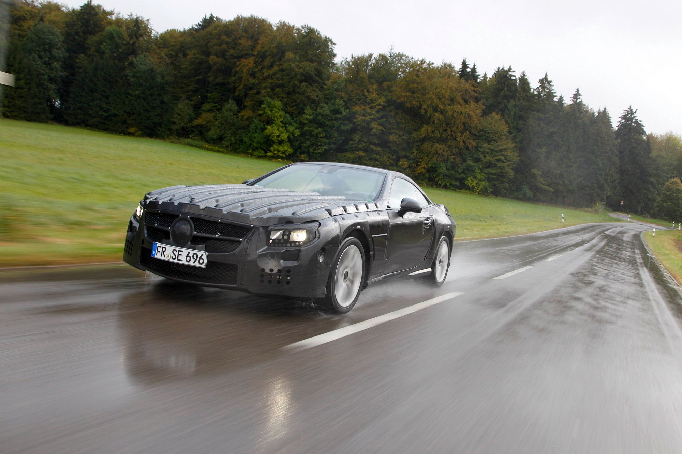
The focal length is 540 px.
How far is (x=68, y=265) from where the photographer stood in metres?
6.01

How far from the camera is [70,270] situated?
5691 millimetres

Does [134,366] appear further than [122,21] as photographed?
No

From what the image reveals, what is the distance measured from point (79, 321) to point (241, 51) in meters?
74.2

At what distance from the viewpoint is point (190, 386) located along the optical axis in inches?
117

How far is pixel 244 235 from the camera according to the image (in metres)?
4.42

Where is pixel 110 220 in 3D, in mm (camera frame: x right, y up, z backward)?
(-4234, 126, -9961)

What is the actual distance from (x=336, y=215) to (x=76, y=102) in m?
77.0

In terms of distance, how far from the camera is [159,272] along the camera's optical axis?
4633 mm

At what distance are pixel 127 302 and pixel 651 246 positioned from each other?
30081 millimetres

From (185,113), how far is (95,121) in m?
11.9

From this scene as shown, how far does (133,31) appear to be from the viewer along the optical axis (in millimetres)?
76750

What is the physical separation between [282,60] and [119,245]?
220 feet

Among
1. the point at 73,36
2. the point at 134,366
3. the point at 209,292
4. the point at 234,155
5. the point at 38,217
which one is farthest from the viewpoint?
the point at 73,36

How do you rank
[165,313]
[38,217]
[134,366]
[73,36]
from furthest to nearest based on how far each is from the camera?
1. [73,36]
2. [38,217]
3. [165,313]
4. [134,366]

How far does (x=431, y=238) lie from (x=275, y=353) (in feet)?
12.2

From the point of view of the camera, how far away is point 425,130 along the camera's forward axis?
71.5 meters

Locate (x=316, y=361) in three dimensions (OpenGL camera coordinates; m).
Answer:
(-0.16, -0.92, -3.70)

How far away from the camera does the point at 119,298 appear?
15.5 ft

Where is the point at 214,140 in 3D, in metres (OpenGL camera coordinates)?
(-16.11, 11.00, -69.00)

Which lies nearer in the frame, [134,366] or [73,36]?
[134,366]

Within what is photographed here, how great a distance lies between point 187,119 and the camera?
71.0 m

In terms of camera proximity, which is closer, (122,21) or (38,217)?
(38,217)
